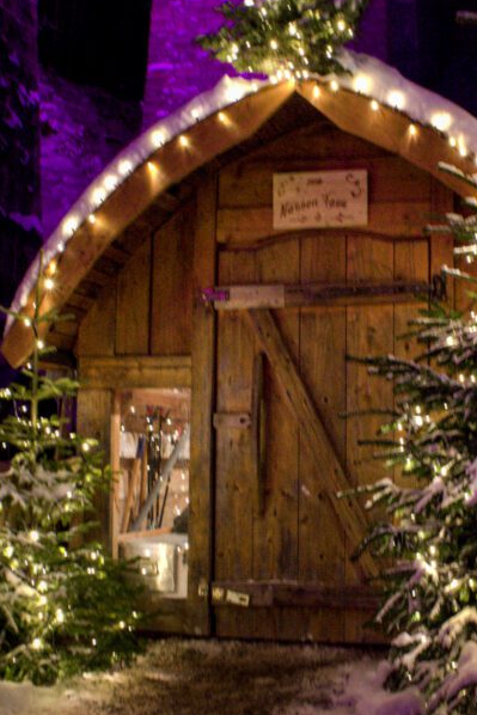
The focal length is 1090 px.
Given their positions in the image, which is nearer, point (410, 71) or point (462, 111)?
point (462, 111)

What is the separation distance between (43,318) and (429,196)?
2887 millimetres

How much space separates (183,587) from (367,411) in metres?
4.72

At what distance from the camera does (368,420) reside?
7948 millimetres

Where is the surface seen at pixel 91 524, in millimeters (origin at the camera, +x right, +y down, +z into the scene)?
(-1037, 1171, 7852)

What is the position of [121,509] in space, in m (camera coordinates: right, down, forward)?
(-1.14, 1.48, 10.82)

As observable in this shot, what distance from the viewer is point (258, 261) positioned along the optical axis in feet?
27.2

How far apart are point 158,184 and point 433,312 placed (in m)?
2.64

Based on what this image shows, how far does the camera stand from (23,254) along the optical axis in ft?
41.1

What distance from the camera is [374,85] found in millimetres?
7210

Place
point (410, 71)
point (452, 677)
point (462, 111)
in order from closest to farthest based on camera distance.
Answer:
point (452, 677)
point (462, 111)
point (410, 71)

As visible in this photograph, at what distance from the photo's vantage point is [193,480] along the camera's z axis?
326 inches

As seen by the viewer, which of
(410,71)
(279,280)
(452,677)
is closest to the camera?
(452,677)

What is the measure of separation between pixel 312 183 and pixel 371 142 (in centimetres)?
53

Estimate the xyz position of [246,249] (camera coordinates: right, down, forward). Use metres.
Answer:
(0.06, -0.83, 8.30)

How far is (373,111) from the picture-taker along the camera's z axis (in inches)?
286

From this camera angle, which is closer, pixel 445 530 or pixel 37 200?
pixel 445 530

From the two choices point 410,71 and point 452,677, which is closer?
point 452,677

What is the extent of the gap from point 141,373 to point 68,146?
445 inches

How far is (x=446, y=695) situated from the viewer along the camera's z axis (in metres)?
4.79

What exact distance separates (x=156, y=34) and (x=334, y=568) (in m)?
8.67

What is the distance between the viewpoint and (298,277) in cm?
817

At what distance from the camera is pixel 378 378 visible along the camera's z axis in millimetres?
7895
